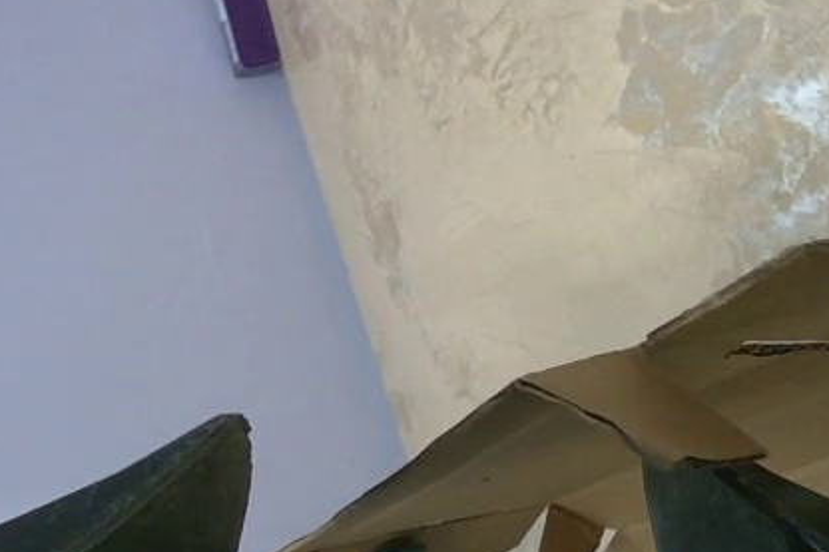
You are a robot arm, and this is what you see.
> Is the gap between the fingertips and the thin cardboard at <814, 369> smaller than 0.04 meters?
No.
